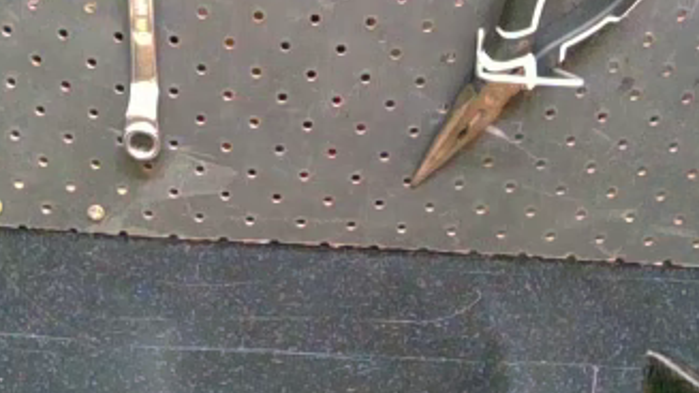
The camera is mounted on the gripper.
### Less than 50 centimeters from the camera: is that where the point at (86, 127) is? (Y/N)
Y

### Less than 80 centimeters from the camera: is that where the point at (257, 319) is? (Y/N)
Y

### Less than 36 centimeters from the camera: is that where the point at (56, 370) is? (Y/N)
Y

### Less than 22 centimeters from the camera: is that where the point at (623, 50) is? (Y/N)
N

### Less than 20 centimeters from the camera: is that where the point at (390, 227) is? (Y/N)
N

### Less than 10 centimeters from the camera: is that where the point at (644, 323) is? (Y/N)
N

### The point at (695, 1) is how far from the camera?
Close to 32.5 centimeters.

### Tell me how far it is between the point at (56, 370) and the point at (257, 319).
My estimate is 8.8 centimeters.

